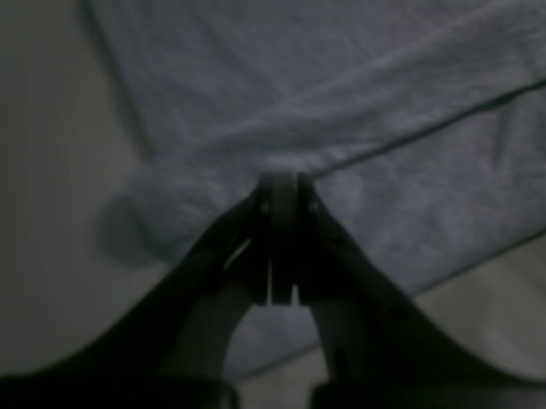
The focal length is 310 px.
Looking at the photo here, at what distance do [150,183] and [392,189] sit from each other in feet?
0.43

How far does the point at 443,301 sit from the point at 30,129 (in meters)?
0.25

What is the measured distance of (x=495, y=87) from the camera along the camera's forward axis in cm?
15.6

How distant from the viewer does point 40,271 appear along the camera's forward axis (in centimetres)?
17.7

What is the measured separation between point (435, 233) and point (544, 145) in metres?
0.07

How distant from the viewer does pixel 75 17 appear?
196 millimetres

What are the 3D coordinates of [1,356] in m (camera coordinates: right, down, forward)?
(-0.150, 0.085, 0.173)

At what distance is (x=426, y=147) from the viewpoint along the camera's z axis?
15.8 cm

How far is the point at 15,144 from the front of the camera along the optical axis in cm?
19.0

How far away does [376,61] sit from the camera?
16.7 centimetres

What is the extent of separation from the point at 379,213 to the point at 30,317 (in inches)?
7.84

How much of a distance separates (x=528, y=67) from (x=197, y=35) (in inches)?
7.11

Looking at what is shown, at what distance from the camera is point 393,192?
0.16m

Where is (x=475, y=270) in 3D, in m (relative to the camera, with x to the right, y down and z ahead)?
(0.100, 0.033, 0.149)

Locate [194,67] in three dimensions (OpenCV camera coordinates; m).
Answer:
(-0.045, -0.080, 0.182)

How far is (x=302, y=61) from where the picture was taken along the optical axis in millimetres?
175

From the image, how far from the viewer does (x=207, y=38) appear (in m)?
0.18

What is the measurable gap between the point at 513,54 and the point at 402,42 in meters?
0.06
